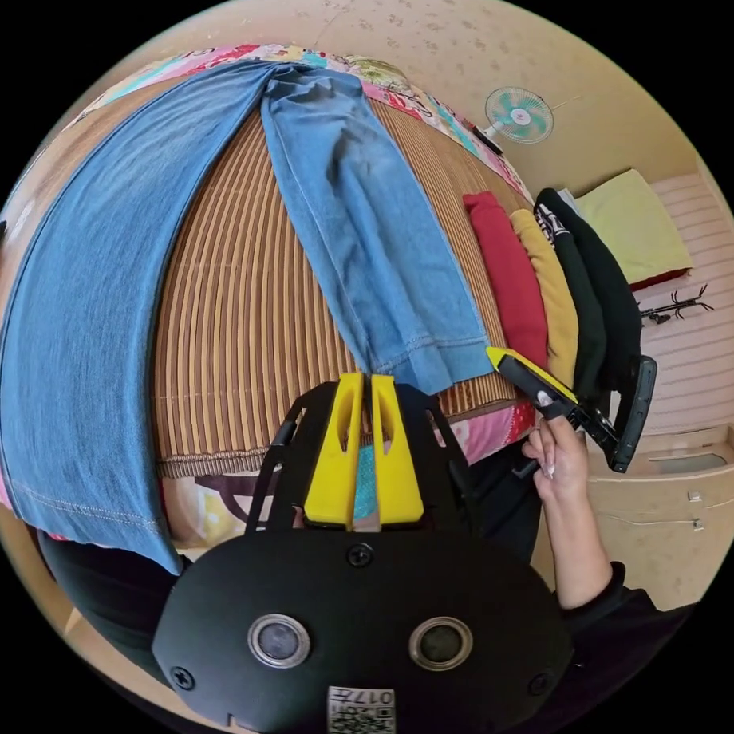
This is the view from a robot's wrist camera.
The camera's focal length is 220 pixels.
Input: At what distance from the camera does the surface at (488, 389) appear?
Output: 26.8 cm.
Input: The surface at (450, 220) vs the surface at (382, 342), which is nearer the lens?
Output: The surface at (382, 342).
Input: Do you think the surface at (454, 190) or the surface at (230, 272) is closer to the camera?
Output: The surface at (230, 272).
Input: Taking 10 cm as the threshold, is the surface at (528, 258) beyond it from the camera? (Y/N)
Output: Y.
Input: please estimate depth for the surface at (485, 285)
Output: 33.2 cm.
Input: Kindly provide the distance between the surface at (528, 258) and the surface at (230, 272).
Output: 42.9 cm.
